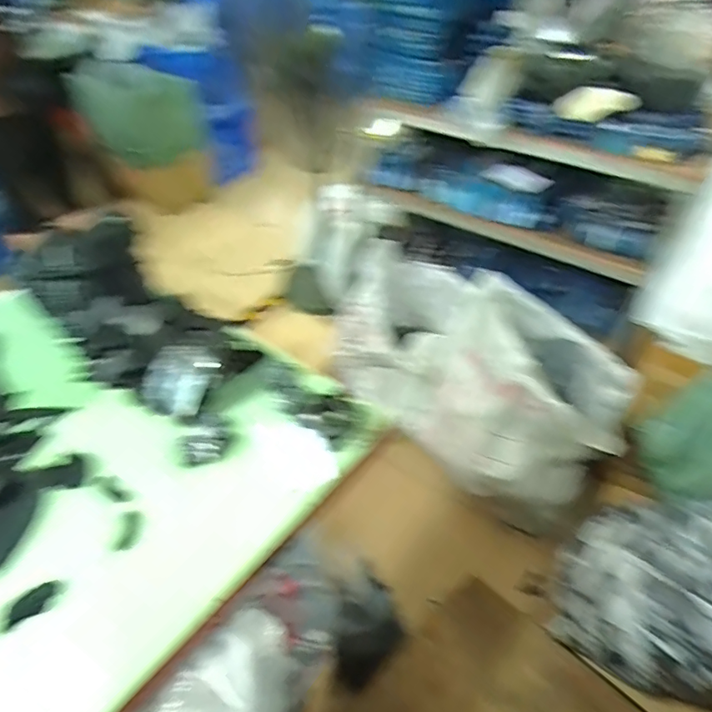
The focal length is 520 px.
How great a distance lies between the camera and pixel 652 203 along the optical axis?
140.9cm

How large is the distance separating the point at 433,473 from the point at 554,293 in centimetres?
73.4

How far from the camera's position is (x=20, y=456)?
93.1 cm

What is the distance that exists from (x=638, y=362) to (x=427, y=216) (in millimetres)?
862

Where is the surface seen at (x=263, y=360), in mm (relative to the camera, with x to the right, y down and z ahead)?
(-203, 10, 1130)

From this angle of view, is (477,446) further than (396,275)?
No

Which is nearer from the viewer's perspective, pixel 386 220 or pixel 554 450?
pixel 554 450

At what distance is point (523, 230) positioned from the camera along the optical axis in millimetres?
1703

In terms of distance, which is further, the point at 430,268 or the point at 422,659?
the point at 430,268

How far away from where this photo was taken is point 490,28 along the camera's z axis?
5.242 ft

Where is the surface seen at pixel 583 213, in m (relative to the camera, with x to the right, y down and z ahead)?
(0.691, -0.434, 1.561)

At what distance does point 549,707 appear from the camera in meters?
1.193

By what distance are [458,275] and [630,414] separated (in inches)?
27.20

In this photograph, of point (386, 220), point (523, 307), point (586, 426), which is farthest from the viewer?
point (386, 220)

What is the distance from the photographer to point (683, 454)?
1.422 metres

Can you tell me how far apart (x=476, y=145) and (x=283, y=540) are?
49.48 inches

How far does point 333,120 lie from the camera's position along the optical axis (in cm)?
234.8

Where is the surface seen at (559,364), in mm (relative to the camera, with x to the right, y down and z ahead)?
(652, 28, 1635)

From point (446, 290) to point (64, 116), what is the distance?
1987 millimetres

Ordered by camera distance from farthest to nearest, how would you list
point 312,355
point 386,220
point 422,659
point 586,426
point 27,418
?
point 312,355, point 386,220, point 586,426, point 422,659, point 27,418

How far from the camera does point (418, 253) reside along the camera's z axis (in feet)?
6.544

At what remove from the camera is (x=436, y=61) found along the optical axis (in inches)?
64.95

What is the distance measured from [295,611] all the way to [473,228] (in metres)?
1.382
